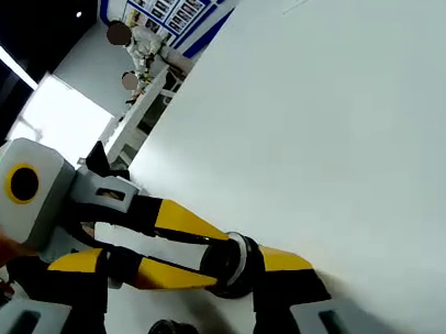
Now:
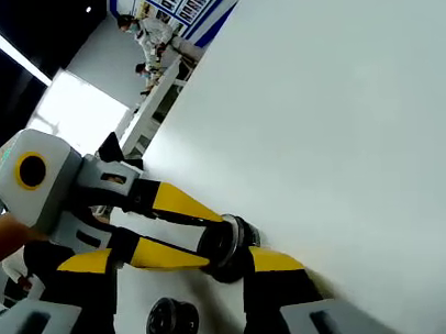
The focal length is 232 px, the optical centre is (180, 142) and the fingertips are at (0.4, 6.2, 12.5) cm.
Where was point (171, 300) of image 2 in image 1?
[171, 321]
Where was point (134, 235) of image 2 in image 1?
[136, 255]
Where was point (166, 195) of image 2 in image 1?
[169, 212]
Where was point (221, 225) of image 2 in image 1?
[227, 244]
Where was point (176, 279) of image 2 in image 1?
[175, 300]
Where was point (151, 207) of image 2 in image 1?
[152, 225]
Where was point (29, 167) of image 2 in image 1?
[20, 180]
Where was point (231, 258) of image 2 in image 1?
[240, 276]
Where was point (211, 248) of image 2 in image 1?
[217, 267]
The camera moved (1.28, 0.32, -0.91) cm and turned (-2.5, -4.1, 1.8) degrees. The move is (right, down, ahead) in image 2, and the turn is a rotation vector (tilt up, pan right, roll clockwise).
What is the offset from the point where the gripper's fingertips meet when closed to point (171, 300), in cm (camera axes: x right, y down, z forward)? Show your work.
Match in image 1: (171, 321)
Lens distortion: noticeable, but triangulation still works here
Corrected for the turn = (171, 321) rotated by (2.5, 4.1, -1.8) degrees = (193, 305)
Disparity in x = 193 - 171 = 22 px
Pixels from centre = 193 - 180 = 13 px
Depth = (focal length * move right - pixels from centre * move ahead) / disparity = (232 * 1.28 - 13 * (-0.91)) / 22 = (296.96 - (-11.83)) / 22 = 308.79 / 22 = 14.0 cm
Right of the camera: about -0.6 cm
Down from the camera: about 11.4 cm
Offset = (right, down, depth) - fingertips = (-0.6, 11.4, 14.0) - (0.4, 6.2, 12.5) = (-1.0, 5.2, 1.5) cm
If I closed now, would that point be between the fingertips? no
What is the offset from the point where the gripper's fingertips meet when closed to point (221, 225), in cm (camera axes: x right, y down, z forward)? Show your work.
Match in image 1: (227, 244)
Lens distortion: noticeable, but triangulation still works here
Corrected for the turn = (227, 244) rotated by (2.5, 4.1, -1.8) degrees = (247, 232)
Disparity in x = 247 - 221 = 26 px
Pixels from centre = 247 - 180 = 67 px
Depth = (focal length * move right - pixels from centre * move ahead) / disparity = (232 * 1.28 - 67 * (-0.91)) / 26 = (296.96 - (-60.97)) / 26 = 357.93 / 26 = 13.8 cm
Right of the camera: about 2.6 cm
Down from the camera: about 5.2 cm
Offset = (right, down, depth) - fingertips = (2.6, 5.2, 13.8) - (0.4, 6.2, 12.5) = (2.2, -1.0, 1.3) cm
If I closed now, would that point be between the fingertips? maybe
